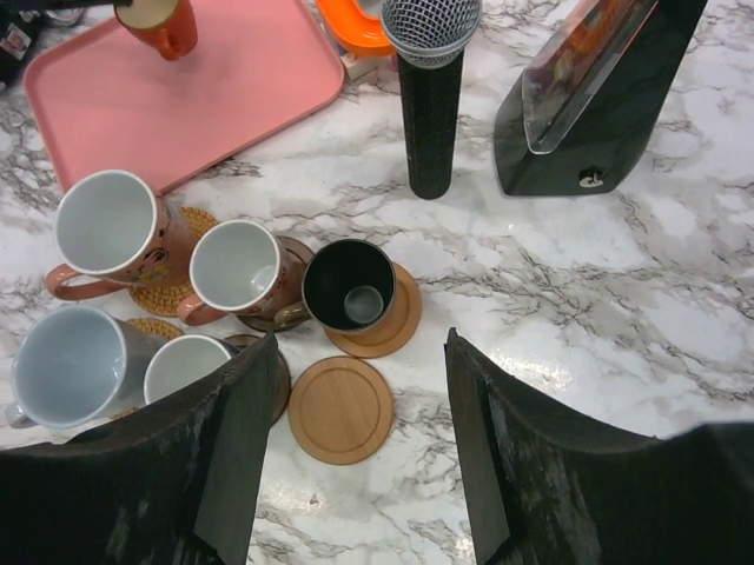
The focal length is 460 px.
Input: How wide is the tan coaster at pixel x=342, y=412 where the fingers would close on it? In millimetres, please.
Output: 89 millimetres
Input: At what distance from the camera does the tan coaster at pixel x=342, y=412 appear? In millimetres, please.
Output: 392 millimetres
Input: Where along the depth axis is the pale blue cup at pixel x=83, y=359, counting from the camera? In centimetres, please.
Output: 36.6 centimetres
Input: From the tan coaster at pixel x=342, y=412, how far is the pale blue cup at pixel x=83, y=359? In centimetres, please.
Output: 21.3 centimetres
